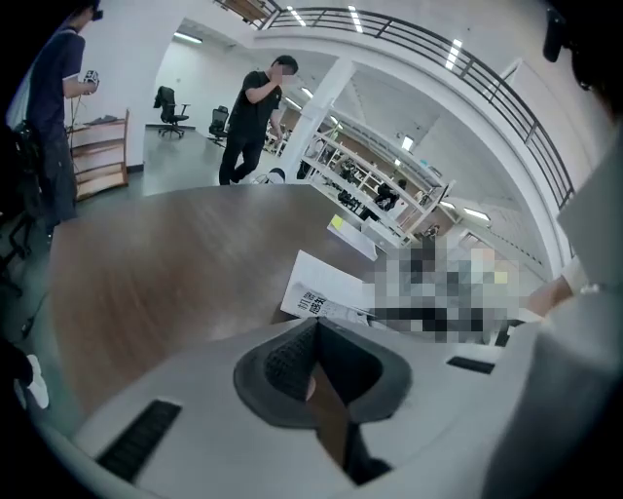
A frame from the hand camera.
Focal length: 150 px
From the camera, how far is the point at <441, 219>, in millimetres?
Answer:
It's about 4746 millimetres away.
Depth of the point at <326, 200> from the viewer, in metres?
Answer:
0.92 metres from the camera.
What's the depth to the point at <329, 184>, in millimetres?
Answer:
Its depth is about 5356 millimetres.
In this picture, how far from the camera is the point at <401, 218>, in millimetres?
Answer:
That's 5776 millimetres.
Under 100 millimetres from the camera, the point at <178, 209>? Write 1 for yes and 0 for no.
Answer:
0
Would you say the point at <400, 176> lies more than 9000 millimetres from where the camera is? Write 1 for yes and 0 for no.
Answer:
0
